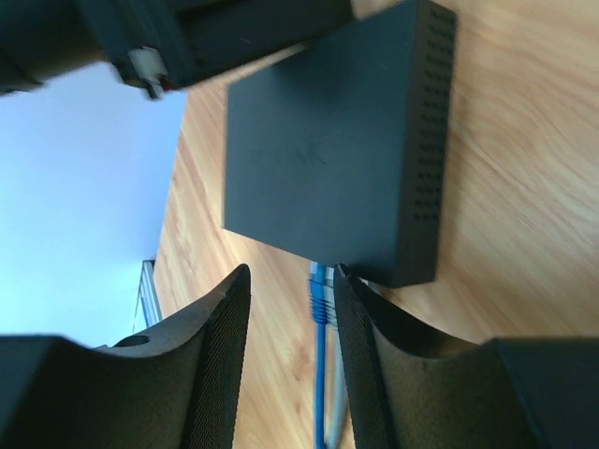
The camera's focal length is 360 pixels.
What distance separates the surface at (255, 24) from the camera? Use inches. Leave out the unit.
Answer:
5.5
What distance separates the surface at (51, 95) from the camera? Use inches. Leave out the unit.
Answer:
15.6
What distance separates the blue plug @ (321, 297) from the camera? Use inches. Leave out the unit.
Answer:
7.1
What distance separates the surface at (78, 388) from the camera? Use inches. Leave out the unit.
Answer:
1.4
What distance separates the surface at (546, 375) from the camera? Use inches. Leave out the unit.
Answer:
1.3
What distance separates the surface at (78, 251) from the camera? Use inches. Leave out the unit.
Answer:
21.9
